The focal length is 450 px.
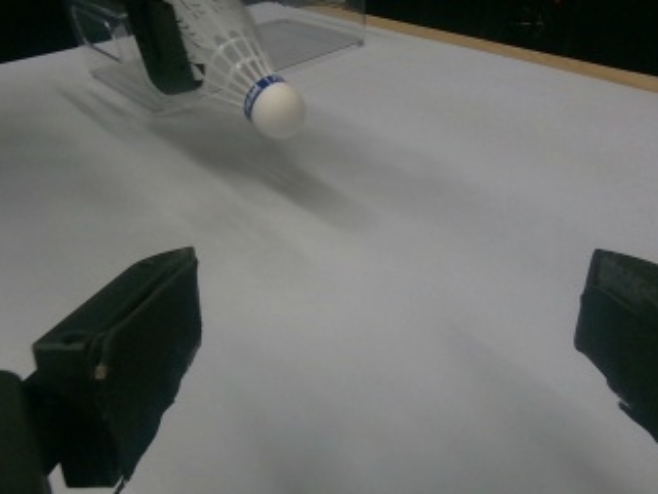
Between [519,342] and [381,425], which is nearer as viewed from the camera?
[381,425]

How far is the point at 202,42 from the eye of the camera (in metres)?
0.212

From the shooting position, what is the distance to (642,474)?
0.142 meters

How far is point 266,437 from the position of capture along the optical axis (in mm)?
161

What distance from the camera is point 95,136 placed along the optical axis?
350 millimetres

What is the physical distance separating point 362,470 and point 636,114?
1.097ft

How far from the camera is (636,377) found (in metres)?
0.074

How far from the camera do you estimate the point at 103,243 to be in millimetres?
250

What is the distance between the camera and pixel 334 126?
0.340m

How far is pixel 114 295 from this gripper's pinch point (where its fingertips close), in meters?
0.061

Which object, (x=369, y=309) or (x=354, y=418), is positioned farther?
(x=369, y=309)

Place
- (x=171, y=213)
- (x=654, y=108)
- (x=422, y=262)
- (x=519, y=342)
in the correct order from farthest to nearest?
(x=654, y=108) → (x=171, y=213) → (x=422, y=262) → (x=519, y=342)

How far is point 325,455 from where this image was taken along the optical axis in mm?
154

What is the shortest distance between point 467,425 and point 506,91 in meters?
0.305

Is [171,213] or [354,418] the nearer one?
[354,418]

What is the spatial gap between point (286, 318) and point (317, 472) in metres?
0.070

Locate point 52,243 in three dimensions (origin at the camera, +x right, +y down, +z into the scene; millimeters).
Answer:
(-154, -2, 253)

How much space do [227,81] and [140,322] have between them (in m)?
0.172

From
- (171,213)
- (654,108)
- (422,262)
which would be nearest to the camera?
(422,262)

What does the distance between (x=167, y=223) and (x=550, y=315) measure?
0.678 feet

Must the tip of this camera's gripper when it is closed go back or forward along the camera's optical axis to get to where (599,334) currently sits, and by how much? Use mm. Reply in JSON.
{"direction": "back", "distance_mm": 30}

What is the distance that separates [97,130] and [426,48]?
0.322 m

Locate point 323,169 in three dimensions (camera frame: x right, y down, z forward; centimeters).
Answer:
(-0.3, -5.1, 29.4)

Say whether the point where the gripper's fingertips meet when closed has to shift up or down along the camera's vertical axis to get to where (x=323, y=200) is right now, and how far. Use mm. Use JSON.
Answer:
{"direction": "up", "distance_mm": 34}

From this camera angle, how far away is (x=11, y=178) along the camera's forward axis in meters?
0.312

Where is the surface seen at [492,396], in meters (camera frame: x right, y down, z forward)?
(0.062, 0.056, 0.167)

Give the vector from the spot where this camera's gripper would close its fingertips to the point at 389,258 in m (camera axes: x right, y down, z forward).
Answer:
(0.019, -0.001, 0.115)
